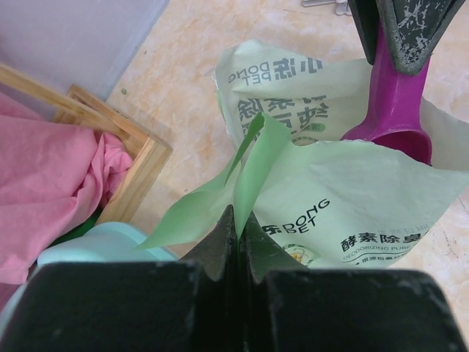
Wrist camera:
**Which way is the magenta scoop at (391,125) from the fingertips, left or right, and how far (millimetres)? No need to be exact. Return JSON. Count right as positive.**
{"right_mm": 82}

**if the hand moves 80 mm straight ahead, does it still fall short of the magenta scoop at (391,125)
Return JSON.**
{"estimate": false}

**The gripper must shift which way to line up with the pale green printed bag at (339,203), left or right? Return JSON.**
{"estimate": "right"}

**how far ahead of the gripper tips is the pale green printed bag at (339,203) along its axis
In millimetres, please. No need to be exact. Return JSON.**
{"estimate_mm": 14}

